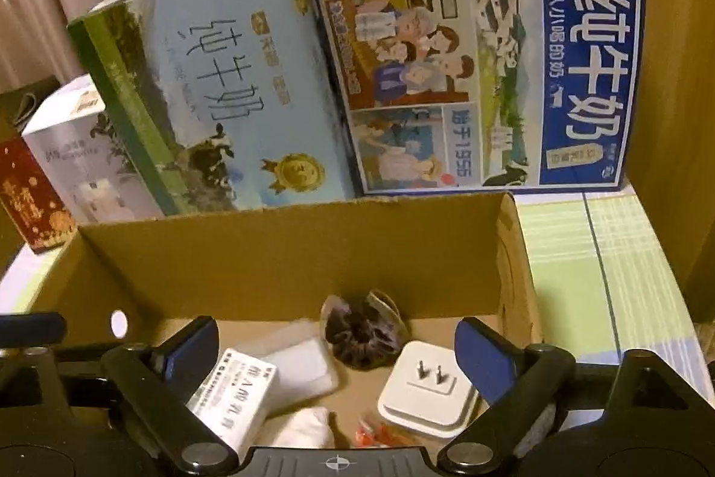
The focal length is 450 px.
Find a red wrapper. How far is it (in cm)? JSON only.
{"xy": [377, 435], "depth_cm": 28.6}
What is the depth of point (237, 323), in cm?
39.2
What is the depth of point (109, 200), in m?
0.466
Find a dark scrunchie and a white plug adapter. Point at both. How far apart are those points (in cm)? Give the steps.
Dark scrunchie: at (362, 332), depth ≈ 32.1 cm
White plug adapter: at (428, 386), depth ≈ 28.2 cm
Difference across the image ≈ 5.1 cm
Depth difference = 32.1 - 28.2 = 3.9 cm
Distance = √(difference across the image² + depth difference²) = √(5.1² + 3.9²) = 6.4 cm
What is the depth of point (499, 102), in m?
0.377
